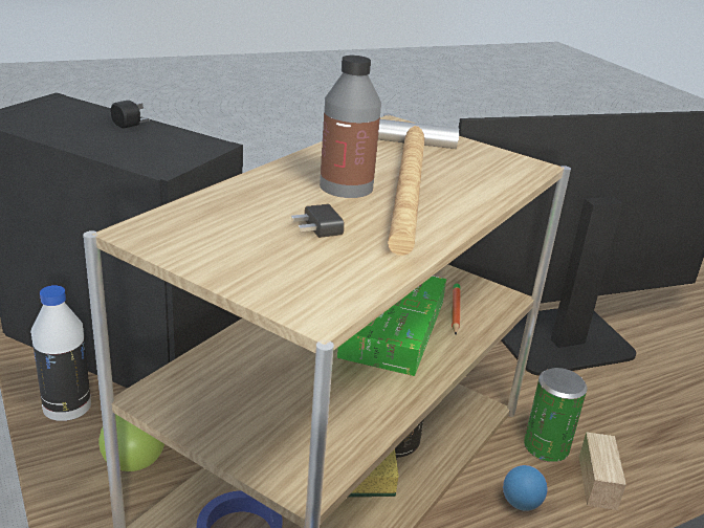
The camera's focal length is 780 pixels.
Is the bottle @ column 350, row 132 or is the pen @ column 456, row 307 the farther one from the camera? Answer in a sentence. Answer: The pen is deeper.
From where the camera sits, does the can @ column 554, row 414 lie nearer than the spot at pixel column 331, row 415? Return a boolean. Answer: False
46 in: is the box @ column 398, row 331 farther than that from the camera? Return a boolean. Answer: False
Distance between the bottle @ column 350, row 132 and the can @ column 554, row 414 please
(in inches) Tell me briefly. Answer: Around 19.6 in.
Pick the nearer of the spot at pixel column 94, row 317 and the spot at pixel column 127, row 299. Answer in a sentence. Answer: That's the spot at pixel column 94, row 317.
